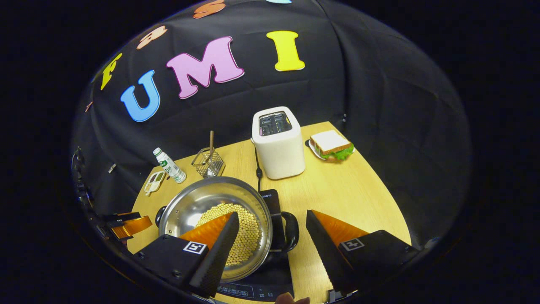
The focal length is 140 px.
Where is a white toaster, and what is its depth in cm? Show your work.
Location: (278, 141)
Endpoints: (255, 147), (302, 138)
Size in the image = √((302 - 255)² + (147 - 138)²) = 48 px
Physical size ≈ 11.8 cm
Depth = focal length × physical size / size in the image = 140 × 11.8 / 48 = 34.4 cm
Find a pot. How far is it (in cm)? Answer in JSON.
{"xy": [190, 200], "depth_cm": 28.9}
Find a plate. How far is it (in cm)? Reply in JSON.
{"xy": [313, 150], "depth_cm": 45.4}
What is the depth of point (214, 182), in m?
0.288
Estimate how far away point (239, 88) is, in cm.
62.6
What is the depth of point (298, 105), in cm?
75.5
